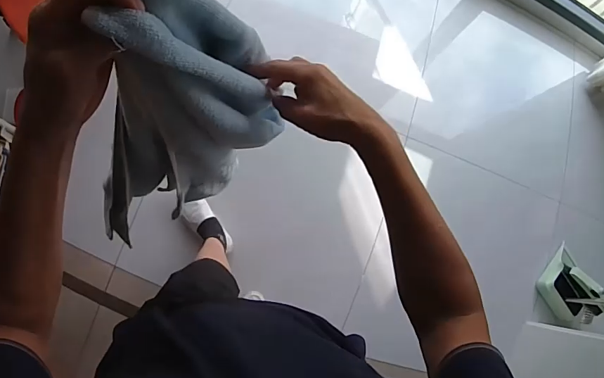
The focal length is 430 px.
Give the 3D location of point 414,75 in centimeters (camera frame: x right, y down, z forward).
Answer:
(42.5, -40.5, 153.1)

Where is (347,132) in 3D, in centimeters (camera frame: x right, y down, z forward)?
(4.5, -5.5, 42.3)

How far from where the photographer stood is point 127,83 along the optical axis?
0.31 m

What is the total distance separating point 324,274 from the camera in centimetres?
132.8

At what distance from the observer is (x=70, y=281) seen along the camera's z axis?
1.24m

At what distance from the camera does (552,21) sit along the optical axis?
157.5cm

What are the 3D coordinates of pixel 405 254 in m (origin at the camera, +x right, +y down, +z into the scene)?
(0.109, 0.070, 0.443)

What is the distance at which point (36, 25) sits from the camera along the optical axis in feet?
0.74

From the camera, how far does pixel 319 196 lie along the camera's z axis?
4.112 ft

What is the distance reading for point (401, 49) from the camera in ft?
5.10

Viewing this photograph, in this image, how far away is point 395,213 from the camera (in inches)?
17.31

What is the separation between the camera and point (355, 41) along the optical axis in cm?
226.1
